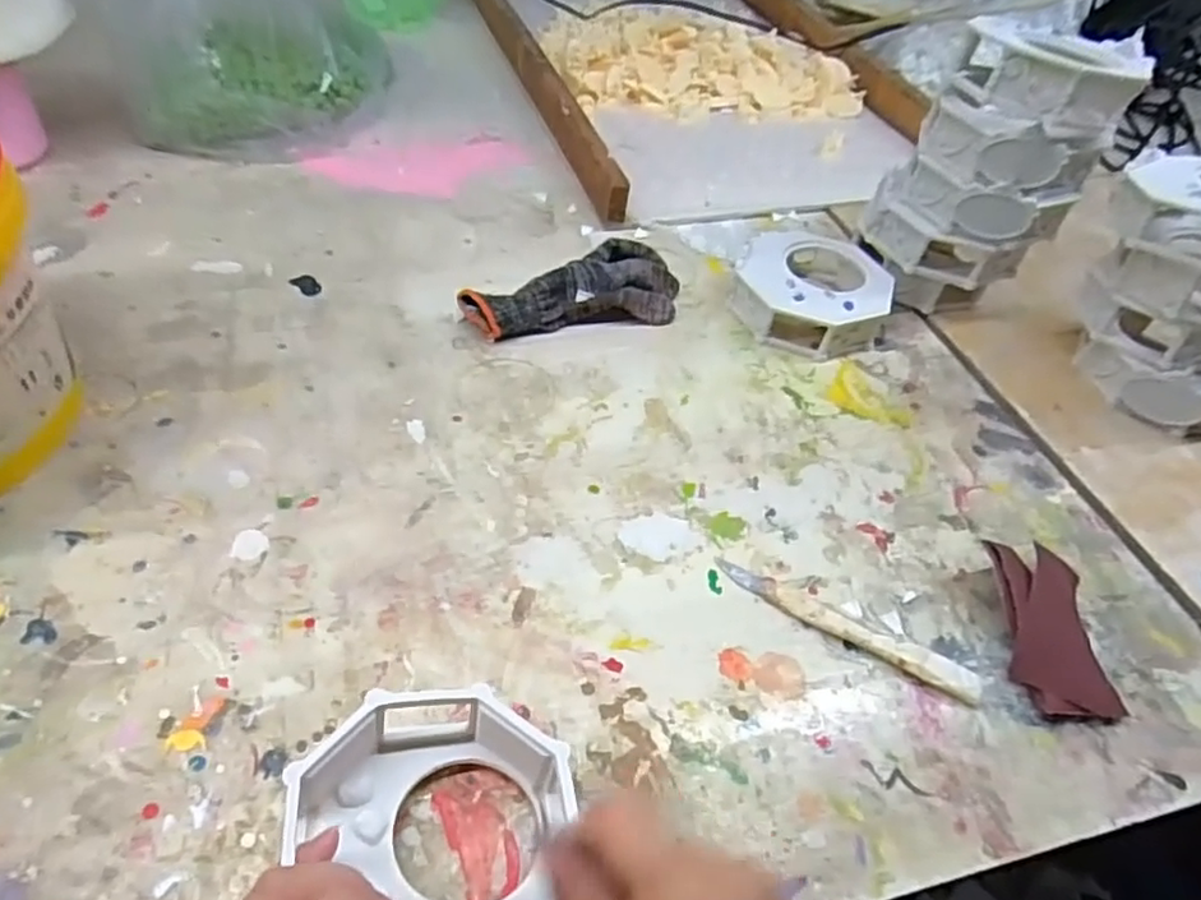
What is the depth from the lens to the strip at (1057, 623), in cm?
41.4
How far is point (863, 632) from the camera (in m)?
0.411
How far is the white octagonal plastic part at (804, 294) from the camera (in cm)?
59.9
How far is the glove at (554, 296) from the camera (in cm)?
56.6
